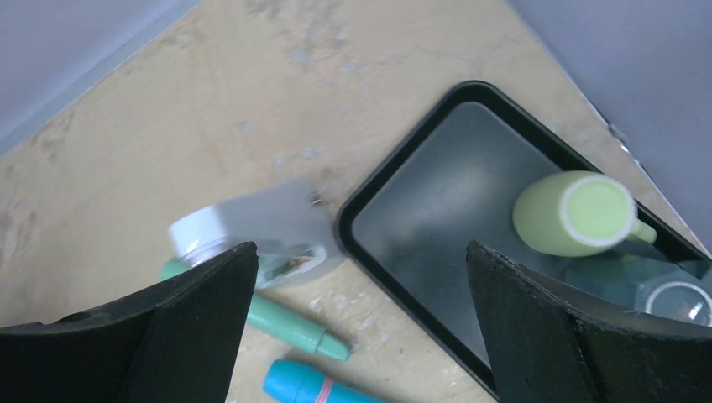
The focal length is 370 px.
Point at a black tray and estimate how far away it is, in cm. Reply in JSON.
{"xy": [433, 201], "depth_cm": 40.9}
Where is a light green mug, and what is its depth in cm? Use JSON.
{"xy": [574, 213], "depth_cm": 29.0}
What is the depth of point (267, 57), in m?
0.46
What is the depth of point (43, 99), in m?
0.51
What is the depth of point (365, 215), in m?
0.42
